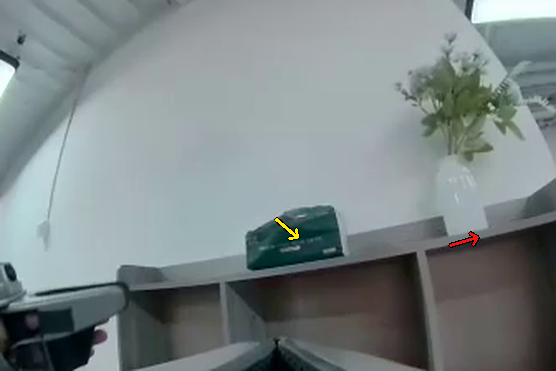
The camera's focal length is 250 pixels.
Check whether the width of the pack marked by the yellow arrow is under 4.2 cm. no
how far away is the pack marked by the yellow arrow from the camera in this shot Its depth is about 39.4 cm.
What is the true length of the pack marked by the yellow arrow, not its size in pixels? I'd say 15.9 cm.
